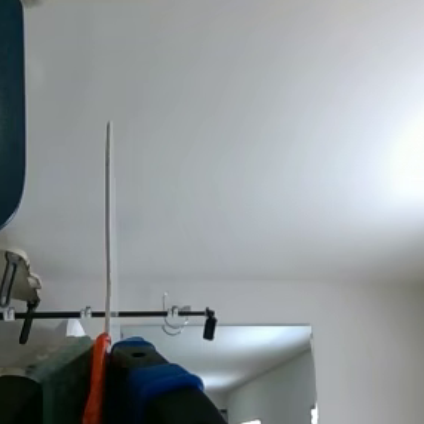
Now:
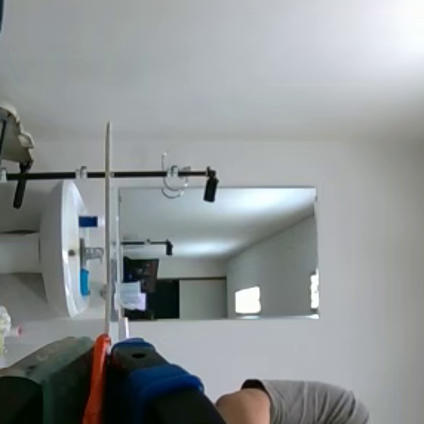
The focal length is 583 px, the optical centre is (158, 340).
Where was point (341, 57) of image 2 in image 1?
[328, 209]
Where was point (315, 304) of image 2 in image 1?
out of view
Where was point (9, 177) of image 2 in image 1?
[17, 316]
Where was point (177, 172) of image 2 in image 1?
[177, 312]
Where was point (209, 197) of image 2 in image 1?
[208, 336]
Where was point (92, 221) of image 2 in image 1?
hidden
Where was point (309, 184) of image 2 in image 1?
[304, 322]
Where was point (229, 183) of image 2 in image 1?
[227, 321]
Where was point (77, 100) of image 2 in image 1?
[84, 245]
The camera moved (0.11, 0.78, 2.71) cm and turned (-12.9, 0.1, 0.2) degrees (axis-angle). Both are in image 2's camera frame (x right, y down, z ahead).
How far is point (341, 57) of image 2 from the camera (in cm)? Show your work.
Same point in image 1: (328, 209)
Lens distortion: too large to triangulate
Estimated depth ≈ 182.1 cm
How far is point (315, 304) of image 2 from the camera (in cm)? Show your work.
Same point in image 1: out of view, so can't triangulate
Estimated depth ≈ 257.9 cm
